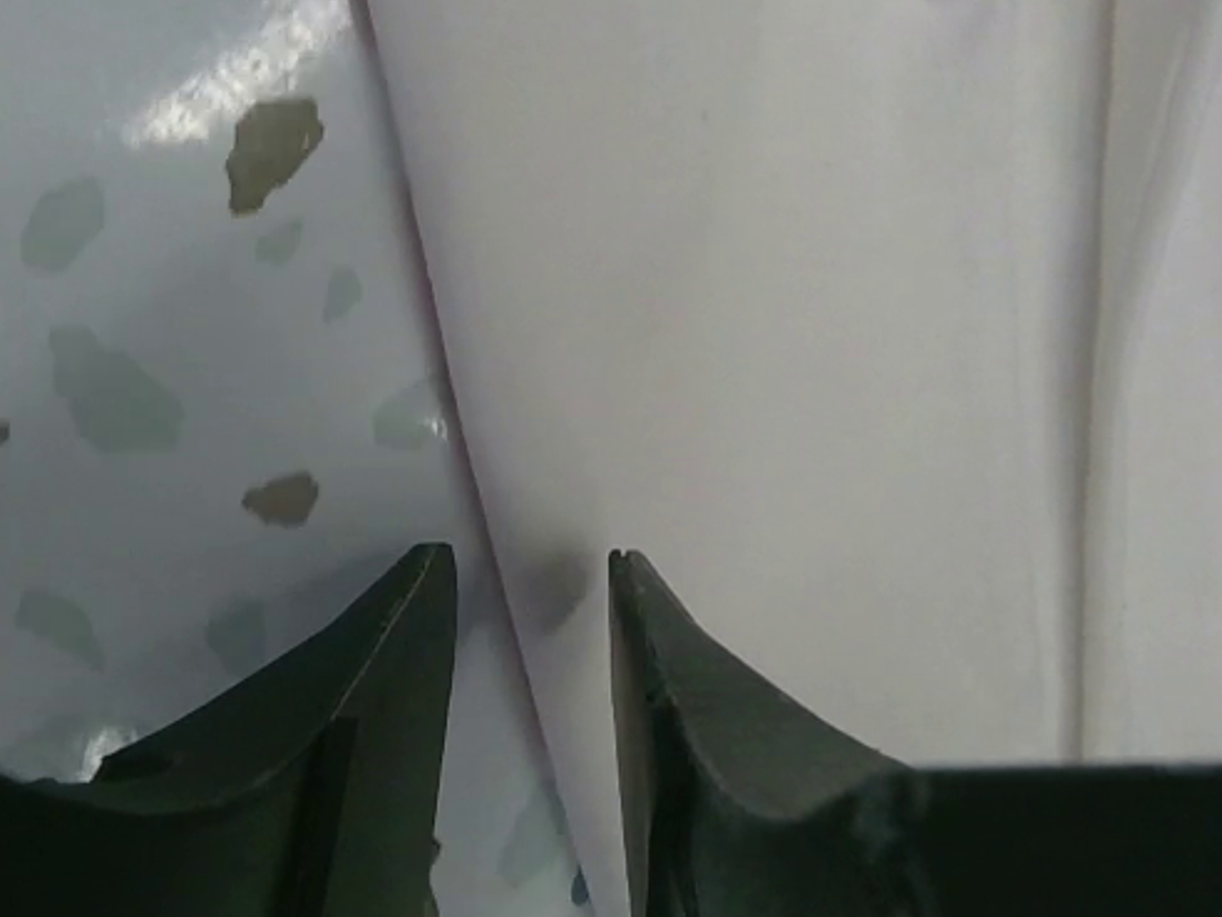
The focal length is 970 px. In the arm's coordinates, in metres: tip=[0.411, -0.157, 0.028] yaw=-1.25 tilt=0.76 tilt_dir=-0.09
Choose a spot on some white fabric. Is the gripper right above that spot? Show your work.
White fabric: pixel (882, 162)
Where the gripper would land: (495, 534)
Gap right in the image ~ 0.077 m
Gap up in the image ~ 0.065 m
Image right, in the arm's axes = (cos(yaw), sin(yaw)) = (cos(-1.25), sin(-1.25)) = (0.315, -0.949)
Image up, in the arm's axes = (-sin(yaw), cos(yaw)) = (0.949, 0.315)
Move = gap right * image right + gap up * image up = 0.077 * (0.315, -0.949) + 0.065 * (0.949, 0.315) = (0.086, -0.053) m
New position = tip + move = (0.411, -0.157) + (0.086, -0.053) = (0.497, -0.210) m
Length of the move = sqrt(0.086**2 + (-0.053)**2) = 0.101 m
Lined up (within 0.02 m)? 0.101 >= 0.02, so no
